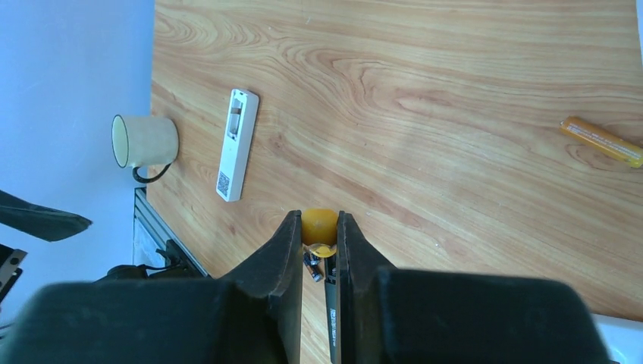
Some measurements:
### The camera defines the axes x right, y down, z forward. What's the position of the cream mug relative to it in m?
(-0.286, -0.075, 0.531)

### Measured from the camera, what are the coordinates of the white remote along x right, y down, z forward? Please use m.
(-0.089, -0.097, 0.394)

